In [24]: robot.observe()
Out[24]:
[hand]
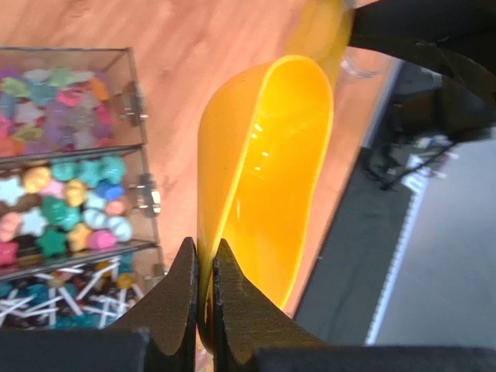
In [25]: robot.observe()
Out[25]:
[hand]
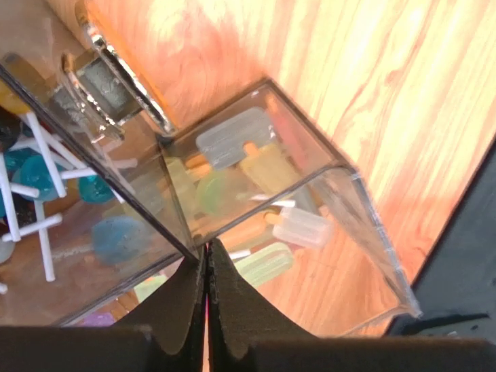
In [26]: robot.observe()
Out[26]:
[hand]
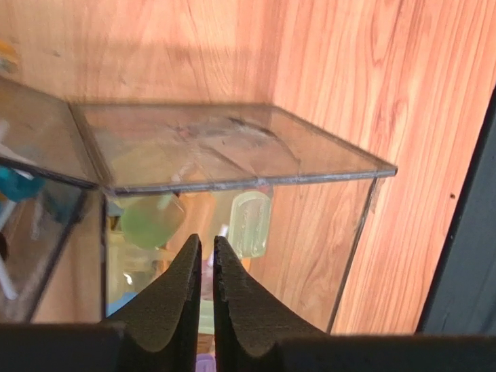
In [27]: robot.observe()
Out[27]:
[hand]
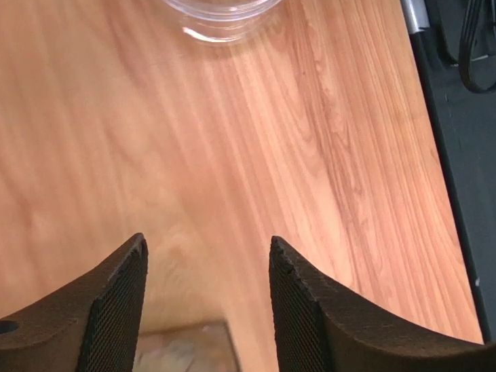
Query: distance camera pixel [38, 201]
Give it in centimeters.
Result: 25 centimetres
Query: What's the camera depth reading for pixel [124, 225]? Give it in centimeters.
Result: 26 centimetres
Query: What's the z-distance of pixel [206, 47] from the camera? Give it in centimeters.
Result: 26 centimetres
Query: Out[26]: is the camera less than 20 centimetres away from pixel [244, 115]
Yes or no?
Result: yes
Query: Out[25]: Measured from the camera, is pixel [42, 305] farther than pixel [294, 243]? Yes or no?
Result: no
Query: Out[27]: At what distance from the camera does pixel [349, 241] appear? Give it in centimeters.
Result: 28 centimetres
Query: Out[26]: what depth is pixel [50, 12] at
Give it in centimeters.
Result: 13 centimetres
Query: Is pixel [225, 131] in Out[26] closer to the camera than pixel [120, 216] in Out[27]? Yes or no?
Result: yes
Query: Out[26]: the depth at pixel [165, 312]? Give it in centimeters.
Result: 8 centimetres
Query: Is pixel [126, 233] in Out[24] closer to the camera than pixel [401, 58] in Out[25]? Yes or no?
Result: no
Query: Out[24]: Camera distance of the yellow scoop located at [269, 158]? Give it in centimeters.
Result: 20 centimetres
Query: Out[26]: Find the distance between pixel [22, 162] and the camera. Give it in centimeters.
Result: 9 centimetres
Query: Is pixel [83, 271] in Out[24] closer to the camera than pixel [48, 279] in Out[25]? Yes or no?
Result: no
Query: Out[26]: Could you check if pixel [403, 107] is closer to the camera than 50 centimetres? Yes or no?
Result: yes
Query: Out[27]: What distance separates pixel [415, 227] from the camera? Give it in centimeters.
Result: 28 centimetres
